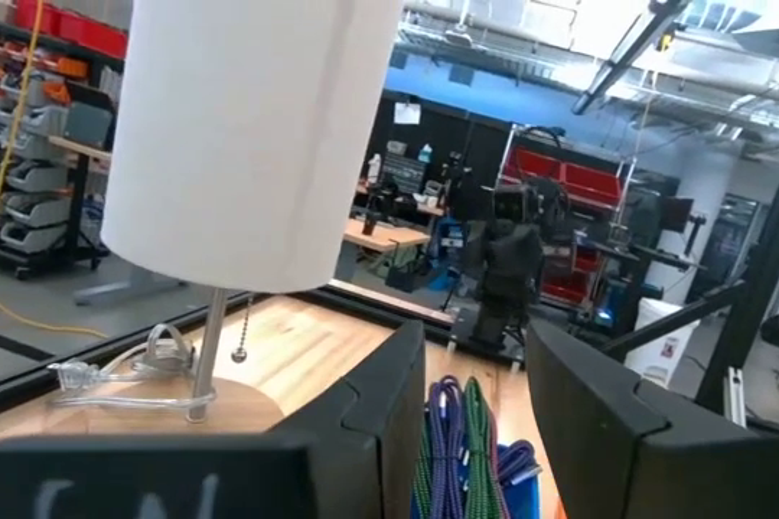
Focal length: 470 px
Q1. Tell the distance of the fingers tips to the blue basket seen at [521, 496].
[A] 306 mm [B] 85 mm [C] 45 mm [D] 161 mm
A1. A

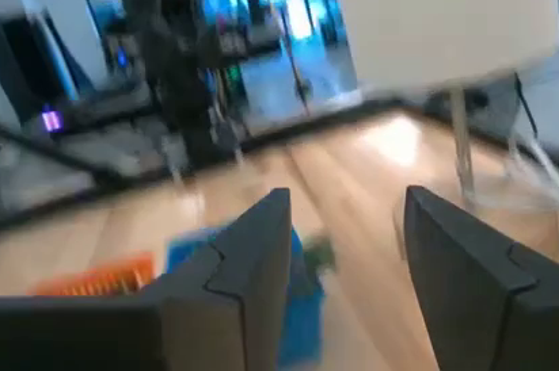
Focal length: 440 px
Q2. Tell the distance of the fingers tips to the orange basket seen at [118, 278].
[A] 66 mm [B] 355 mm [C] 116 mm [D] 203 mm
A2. B

